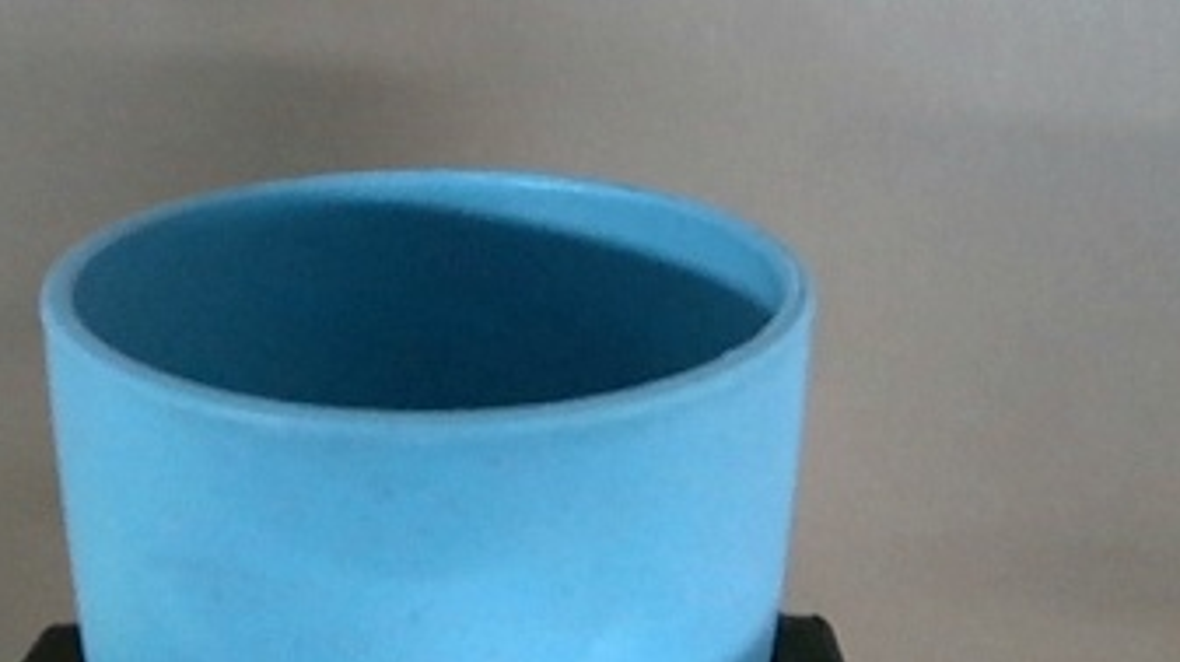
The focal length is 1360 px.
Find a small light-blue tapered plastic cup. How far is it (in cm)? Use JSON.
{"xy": [428, 446], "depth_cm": 11.2}
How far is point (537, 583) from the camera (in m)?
0.12
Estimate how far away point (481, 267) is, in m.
0.18
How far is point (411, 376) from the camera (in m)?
0.18
